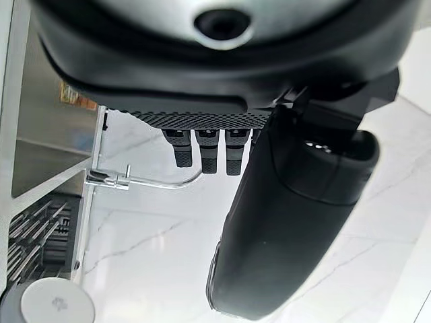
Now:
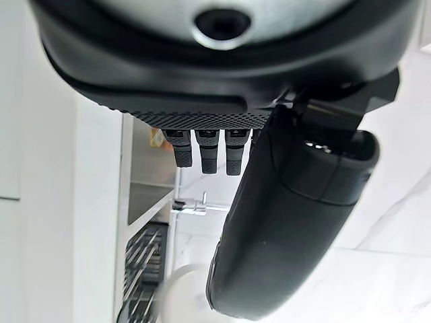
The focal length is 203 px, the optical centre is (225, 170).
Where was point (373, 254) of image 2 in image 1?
hidden
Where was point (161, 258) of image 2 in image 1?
[70, 234]
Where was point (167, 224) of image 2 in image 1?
[79, 197]
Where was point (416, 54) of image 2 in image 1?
hidden
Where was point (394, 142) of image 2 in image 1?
hidden
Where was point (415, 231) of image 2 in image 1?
hidden
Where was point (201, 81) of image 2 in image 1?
on the gripper
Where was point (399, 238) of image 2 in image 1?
hidden
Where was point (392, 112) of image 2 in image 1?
hidden
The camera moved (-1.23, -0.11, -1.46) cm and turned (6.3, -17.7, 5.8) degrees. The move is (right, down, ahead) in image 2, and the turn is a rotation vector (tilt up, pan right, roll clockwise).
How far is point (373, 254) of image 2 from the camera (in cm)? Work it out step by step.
Same point in image 1: hidden, so can't triangulate
Estimated depth ≈ 70.7 cm
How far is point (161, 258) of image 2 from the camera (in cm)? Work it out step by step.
Same point in image 1: (70, 234)
Lens distortion: small
Without the rotation = (70, 234) rotated by (-6.3, 17.7, -5.8) degrees = (155, 258)
Disparity in x = 155 - 161 = -6 px, too small to triangulate
Estimated depth ≈ 56.8 cm
